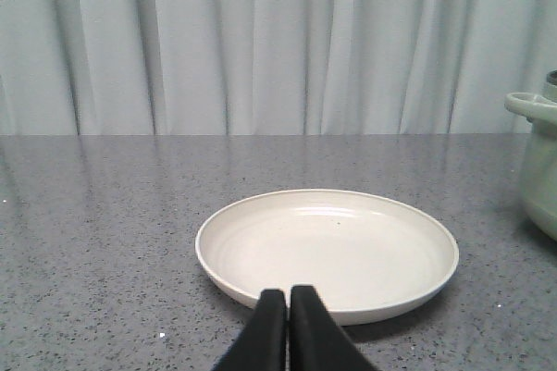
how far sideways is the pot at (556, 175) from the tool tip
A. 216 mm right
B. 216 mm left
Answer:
A
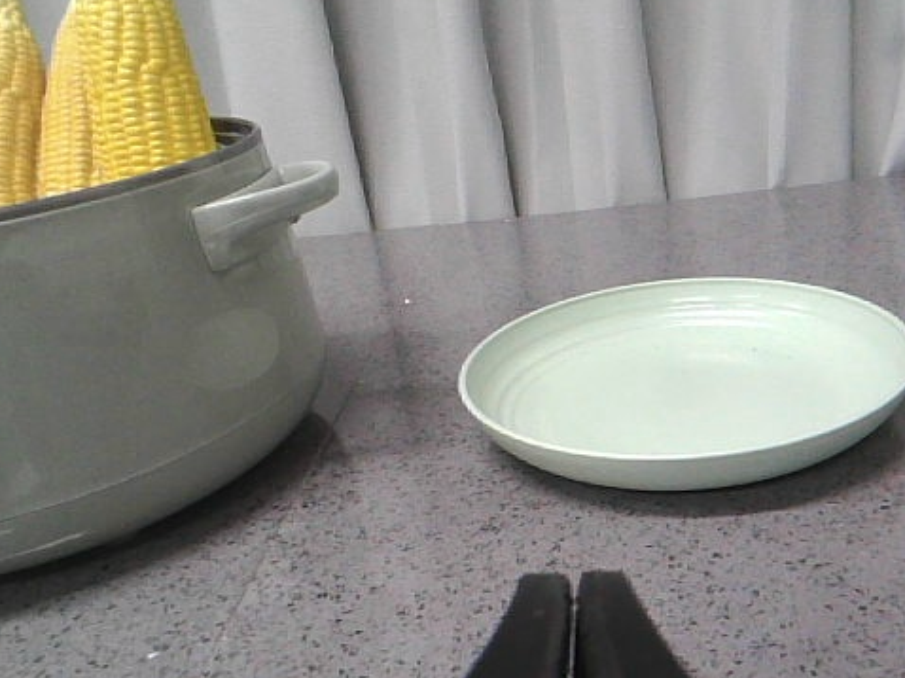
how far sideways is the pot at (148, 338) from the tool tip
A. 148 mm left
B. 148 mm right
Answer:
A
